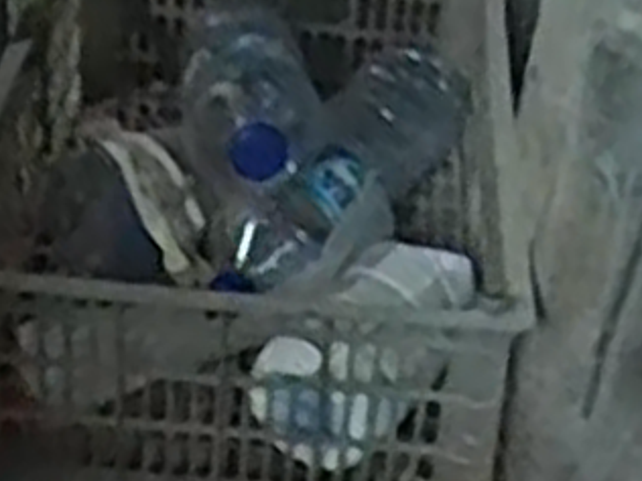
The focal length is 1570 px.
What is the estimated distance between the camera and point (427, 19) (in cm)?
116.0

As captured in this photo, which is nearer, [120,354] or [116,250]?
[120,354]

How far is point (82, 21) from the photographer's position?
1178 mm

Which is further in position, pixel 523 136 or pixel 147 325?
pixel 523 136

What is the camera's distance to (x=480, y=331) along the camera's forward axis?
31.27 inches

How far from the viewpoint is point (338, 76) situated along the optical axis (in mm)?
1189

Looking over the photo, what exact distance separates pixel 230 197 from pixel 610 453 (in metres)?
0.309

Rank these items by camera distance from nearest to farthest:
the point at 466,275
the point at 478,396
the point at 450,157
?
the point at 478,396 < the point at 466,275 < the point at 450,157

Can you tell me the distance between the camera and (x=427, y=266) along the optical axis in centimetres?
91.1

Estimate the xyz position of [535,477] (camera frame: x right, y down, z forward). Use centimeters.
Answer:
(12.1, 13.5, 87.9)

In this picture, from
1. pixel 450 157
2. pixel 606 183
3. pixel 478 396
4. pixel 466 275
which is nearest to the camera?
pixel 606 183

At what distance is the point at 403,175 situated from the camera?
1.136m

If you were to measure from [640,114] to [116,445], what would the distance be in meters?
0.336

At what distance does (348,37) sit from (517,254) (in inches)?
14.64

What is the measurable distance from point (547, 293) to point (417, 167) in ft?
1.224

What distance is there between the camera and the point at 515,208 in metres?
0.873

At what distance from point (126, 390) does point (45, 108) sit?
31.6cm

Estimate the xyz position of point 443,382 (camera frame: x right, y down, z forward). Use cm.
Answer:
(6.6, 7.6, 83.2)

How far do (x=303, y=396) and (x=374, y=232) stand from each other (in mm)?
134

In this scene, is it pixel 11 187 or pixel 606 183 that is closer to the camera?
pixel 606 183

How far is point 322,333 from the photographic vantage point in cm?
80.4

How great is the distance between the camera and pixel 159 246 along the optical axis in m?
0.998

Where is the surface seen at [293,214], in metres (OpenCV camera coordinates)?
(-0.018, -0.017, 1.013)
